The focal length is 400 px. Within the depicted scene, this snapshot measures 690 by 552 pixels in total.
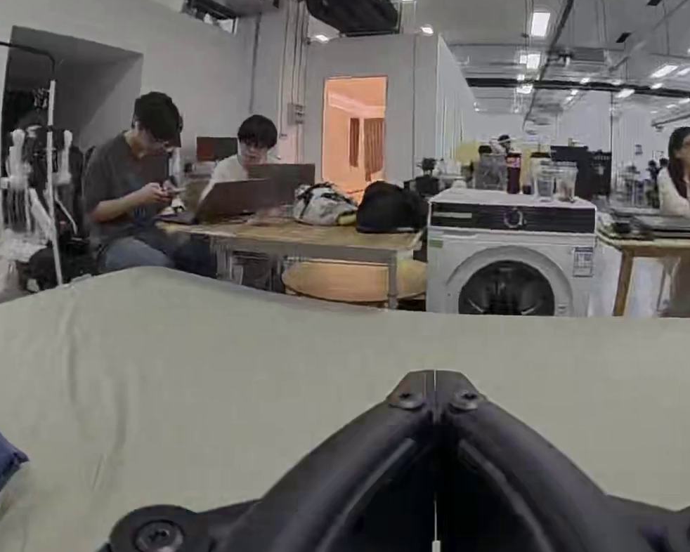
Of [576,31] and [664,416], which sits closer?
[664,416]

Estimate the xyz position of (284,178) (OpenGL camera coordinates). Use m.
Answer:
(-0.267, 0.407, -1.670)

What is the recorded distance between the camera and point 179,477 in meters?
0.487

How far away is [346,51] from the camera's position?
5.936m

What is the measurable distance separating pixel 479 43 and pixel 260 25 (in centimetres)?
463.8

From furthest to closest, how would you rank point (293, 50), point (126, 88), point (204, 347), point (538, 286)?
point (293, 50)
point (126, 88)
point (538, 286)
point (204, 347)

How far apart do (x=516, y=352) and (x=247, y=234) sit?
0.938 m

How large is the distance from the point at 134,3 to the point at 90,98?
4.782ft

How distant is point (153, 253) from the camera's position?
1.609 meters

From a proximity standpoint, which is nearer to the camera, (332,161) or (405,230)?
(405,230)

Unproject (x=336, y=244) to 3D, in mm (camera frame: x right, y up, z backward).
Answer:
(-26, 97, -1259)

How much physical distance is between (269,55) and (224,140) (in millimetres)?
1680

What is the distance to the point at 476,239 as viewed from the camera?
1302 millimetres

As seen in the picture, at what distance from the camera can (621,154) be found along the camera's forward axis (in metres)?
6.177

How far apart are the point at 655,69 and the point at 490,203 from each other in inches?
319.69

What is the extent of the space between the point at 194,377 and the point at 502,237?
1021 millimetres

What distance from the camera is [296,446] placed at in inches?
22.54

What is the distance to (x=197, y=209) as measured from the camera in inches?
55.37

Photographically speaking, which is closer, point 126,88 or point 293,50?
point 126,88

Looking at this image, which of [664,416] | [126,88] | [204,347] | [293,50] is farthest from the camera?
[293,50]

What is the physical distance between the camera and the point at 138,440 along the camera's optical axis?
548 mm

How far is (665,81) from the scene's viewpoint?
5.633 m

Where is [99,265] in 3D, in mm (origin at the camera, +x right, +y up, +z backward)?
(-1162, 0, -1697)
